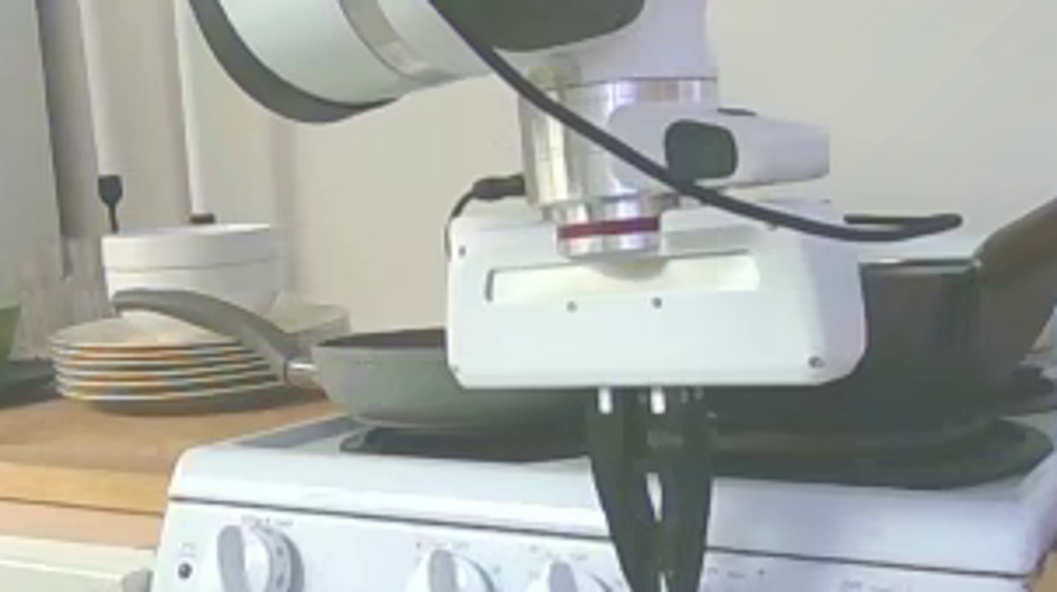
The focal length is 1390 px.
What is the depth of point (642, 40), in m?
0.552
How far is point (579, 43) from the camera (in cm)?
52.1
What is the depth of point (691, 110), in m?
0.561
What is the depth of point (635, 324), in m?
0.581
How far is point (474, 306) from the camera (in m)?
0.634
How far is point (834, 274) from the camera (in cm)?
53.7
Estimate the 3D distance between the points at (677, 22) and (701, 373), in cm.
14.2
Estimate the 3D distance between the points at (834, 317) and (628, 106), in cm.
11.6
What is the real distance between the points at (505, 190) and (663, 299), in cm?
10.5
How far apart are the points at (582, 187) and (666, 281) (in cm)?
5.2
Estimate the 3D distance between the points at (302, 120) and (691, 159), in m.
0.170
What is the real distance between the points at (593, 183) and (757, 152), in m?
0.072
